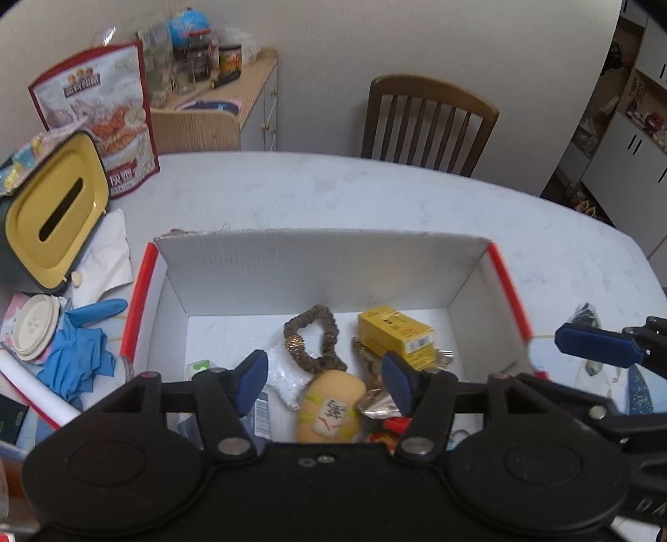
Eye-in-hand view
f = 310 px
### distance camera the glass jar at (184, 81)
0.589 meters.

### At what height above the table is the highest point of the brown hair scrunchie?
0.045 meters.

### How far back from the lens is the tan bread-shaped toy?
0.202 meters.

